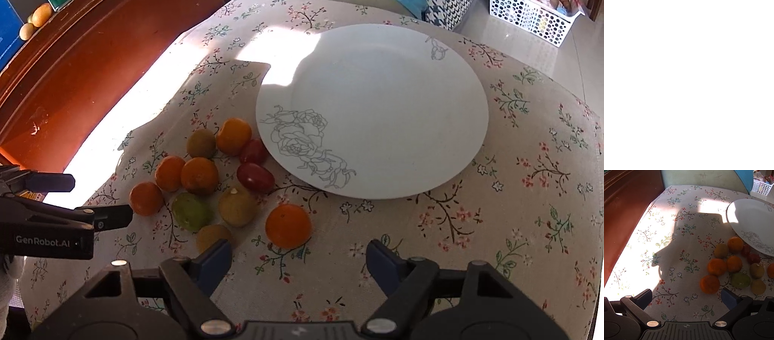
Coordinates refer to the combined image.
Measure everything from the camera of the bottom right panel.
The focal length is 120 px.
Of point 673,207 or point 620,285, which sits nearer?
point 620,285

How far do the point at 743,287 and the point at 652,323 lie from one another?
0.536 feet

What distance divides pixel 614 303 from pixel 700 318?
13.2 centimetres

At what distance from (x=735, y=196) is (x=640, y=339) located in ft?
1.324

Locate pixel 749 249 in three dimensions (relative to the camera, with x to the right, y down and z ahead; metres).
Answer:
(0.121, -0.013, 0.213)

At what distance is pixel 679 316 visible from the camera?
0.168 m

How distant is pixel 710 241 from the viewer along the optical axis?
241mm

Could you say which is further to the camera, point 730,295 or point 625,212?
point 625,212

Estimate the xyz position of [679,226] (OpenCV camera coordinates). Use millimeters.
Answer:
(-23, -67, 272)

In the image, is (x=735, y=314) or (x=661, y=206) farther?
(x=661, y=206)

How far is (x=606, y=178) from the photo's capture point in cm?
13.3

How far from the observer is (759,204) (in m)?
0.291

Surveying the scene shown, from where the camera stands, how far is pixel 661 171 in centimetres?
34.1

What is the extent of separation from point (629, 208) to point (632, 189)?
0.051m

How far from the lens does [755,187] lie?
947 millimetres

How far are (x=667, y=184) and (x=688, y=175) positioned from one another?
96 mm

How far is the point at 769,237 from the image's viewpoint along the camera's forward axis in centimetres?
23.7

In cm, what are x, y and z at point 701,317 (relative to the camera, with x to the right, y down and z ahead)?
(1.9, 9.9, 16.5)

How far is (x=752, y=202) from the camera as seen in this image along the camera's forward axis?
29.4cm

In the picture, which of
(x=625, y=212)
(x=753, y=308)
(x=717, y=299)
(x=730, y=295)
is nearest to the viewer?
(x=753, y=308)

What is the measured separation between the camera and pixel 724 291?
0.127 meters

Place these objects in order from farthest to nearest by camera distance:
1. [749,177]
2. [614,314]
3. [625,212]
[749,177], [625,212], [614,314]

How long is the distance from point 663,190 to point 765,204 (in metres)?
0.358
